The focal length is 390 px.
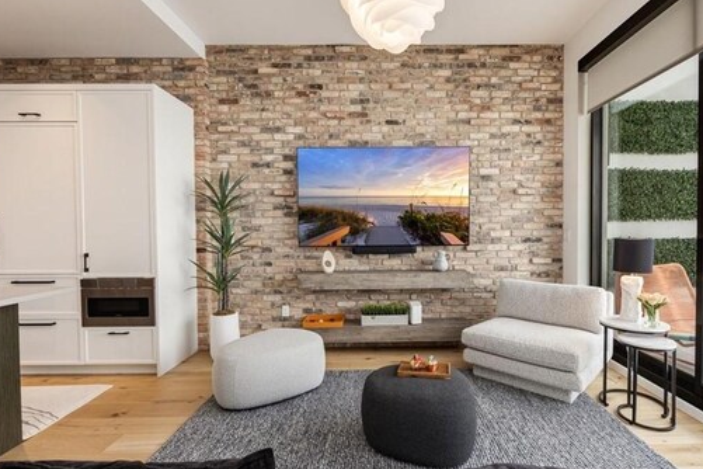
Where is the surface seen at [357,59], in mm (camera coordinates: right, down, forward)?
(79, -1847, 4214)

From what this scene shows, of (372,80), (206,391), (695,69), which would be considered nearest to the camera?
(695,69)

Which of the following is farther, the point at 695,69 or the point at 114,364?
the point at 114,364

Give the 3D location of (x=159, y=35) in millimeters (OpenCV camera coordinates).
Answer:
(-1724, -1801, 3785)

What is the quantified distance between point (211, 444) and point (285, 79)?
3440 mm

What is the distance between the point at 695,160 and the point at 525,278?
195cm

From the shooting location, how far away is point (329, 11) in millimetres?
3563

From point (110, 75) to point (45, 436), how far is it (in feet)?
11.1

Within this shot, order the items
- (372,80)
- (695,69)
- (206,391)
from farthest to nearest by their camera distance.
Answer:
(372,80), (206,391), (695,69)

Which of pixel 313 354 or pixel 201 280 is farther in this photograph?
pixel 201 280

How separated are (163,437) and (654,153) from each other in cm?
414

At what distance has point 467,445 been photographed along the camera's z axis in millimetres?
2072

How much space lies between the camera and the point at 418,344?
13.6 feet

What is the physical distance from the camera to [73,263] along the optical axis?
368 centimetres

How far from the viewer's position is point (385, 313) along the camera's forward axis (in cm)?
404

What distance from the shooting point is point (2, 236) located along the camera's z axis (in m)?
3.69

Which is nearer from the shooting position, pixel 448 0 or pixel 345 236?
pixel 448 0

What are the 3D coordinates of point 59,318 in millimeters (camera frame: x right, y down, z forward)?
(-2552, 743, 3713)

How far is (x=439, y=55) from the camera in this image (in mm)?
4150

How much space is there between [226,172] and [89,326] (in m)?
1.89

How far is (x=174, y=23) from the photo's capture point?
3.72 meters

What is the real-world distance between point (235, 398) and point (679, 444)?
286 centimetres

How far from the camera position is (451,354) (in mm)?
3876
